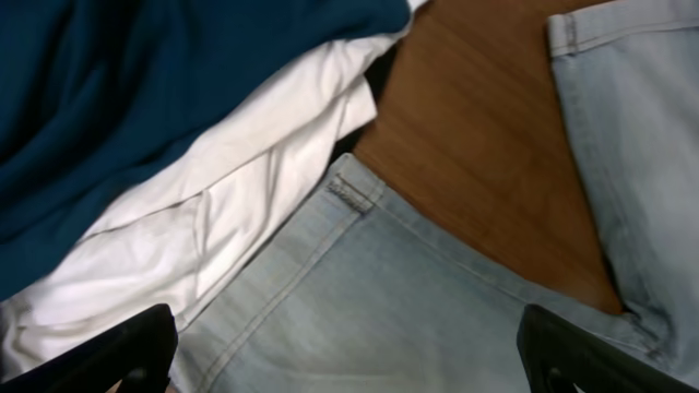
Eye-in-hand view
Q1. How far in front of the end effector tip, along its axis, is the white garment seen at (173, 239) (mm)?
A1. About 101mm.

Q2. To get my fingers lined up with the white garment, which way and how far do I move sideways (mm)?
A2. Left by 101mm.

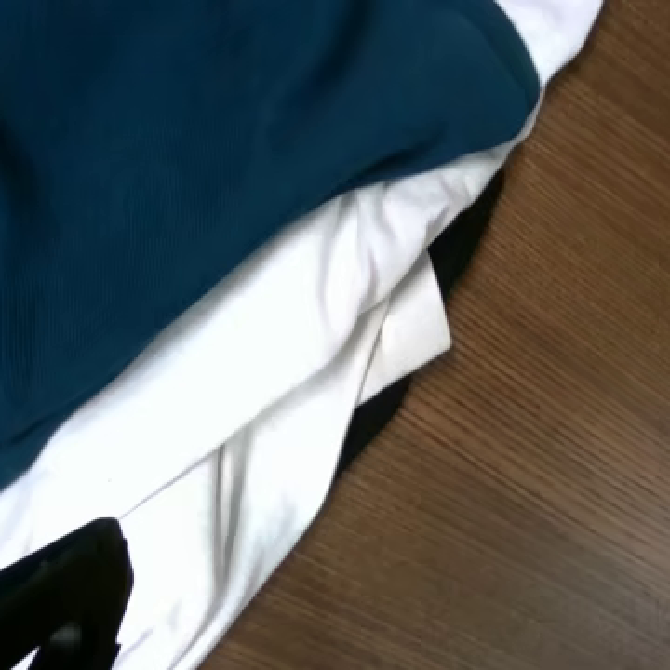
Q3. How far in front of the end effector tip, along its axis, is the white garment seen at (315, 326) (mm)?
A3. About 83mm.

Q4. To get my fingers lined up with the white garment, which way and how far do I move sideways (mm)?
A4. Left by 29mm.

